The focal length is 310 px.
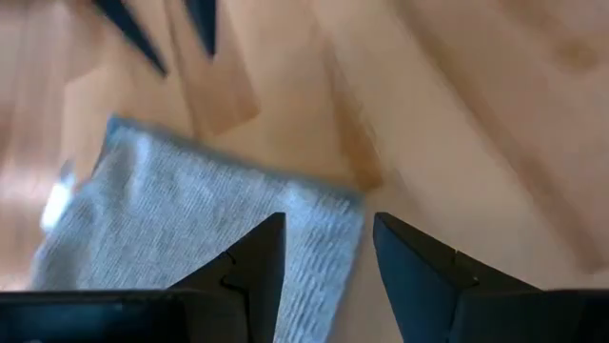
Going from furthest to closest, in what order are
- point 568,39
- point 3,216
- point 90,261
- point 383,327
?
point 3,216 → point 90,261 → point 568,39 → point 383,327

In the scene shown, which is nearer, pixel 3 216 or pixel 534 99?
pixel 534 99

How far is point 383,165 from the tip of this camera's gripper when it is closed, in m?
0.042

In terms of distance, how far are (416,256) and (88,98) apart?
0.235 meters

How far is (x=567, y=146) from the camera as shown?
11.8 cm

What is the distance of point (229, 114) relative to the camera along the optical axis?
17.0 cm

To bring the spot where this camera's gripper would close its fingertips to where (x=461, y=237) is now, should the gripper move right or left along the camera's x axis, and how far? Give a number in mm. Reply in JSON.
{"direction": "right", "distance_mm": 48}

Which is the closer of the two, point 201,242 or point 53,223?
point 201,242

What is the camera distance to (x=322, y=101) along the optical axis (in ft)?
0.515

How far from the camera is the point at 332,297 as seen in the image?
12.0 centimetres

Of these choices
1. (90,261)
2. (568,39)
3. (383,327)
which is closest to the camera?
(383,327)

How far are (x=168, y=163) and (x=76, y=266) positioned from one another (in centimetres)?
7.0

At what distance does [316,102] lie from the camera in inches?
6.21

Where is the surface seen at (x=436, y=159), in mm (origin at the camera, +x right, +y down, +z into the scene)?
(55, -6, 130)

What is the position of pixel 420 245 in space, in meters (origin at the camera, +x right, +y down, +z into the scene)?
(0.029, 0.018, 0.078)

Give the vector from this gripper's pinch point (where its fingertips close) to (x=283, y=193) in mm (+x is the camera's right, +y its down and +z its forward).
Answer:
(-21, -10, 33)

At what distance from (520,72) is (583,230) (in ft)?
0.230

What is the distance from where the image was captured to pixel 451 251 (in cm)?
7.6

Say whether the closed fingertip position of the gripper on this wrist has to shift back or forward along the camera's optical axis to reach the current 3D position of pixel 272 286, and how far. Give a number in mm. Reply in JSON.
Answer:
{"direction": "back", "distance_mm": 31}

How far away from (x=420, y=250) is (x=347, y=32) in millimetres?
136

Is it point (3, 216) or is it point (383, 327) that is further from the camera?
point (3, 216)

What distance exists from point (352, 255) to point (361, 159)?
0.140ft

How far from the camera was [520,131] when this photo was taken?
0.410ft

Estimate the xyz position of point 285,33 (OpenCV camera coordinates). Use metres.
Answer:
(-0.012, -0.084, 0.183)

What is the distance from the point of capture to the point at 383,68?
155mm

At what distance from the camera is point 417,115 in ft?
0.460

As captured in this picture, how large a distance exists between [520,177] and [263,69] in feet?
0.451
